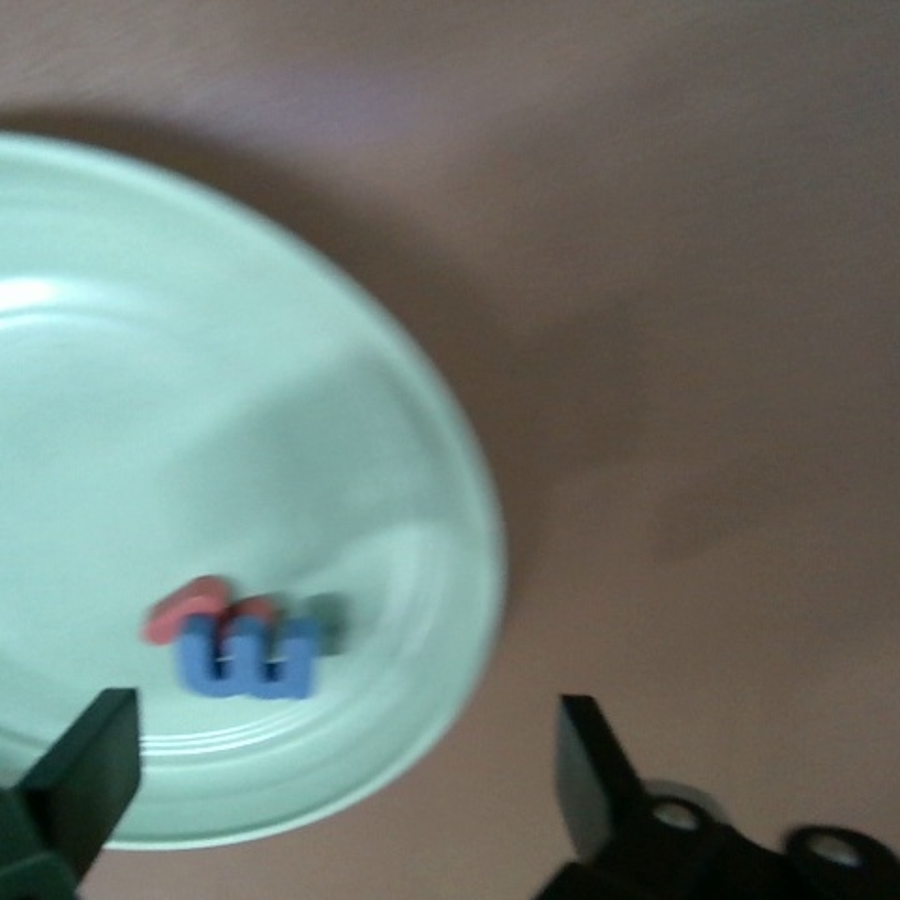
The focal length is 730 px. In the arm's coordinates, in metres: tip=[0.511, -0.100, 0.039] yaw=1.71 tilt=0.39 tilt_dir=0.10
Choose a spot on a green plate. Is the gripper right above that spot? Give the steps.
Green plate: at (83, 389)
Where the gripper would land: (358, 627)
Offset right in the image ≈ -0.060 m
Offset up in the image ≈ 0.069 m
Image right, in the arm's axes = (cos(yaw), sin(yaw)) = (cos(1.71), sin(1.71)) = (-0.139, 0.990)
Image up, in the arm's axes = (-sin(yaw), cos(yaw)) = (-0.990, -0.139)
Move = offset right × image right + offset up × image up = -0.060 × (-0.139, 0.990) + 0.069 × (-0.990, -0.139) = (-0.060, -0.069) m
Target = tip + move = (0.511, -0.100) + (-0.060, -0.069) = (0.451, -0.169) m
Distance to move = √((-0.060)² + (-0.069)²) = 0.091 m
Lined up (within 0.02 m)? 0.091 ≥ 0.02, so no
